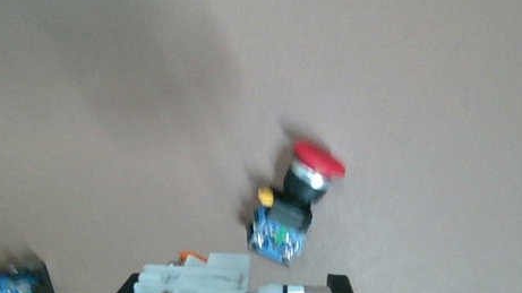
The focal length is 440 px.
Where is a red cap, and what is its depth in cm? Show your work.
Location: (309, 153)
Opposite edges: (295, 145), (344, 174)
Apparent size = sqrt((344 - 295)^2 + (174 - 145)^2) = 57 px
Real size: about 3.6 cm
Distance = focal length * real size / apparent size = 440 * 3.6 / 57 = 27.8 cm
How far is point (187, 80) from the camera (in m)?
0.285
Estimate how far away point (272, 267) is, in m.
0.323
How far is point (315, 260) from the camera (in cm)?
32.6
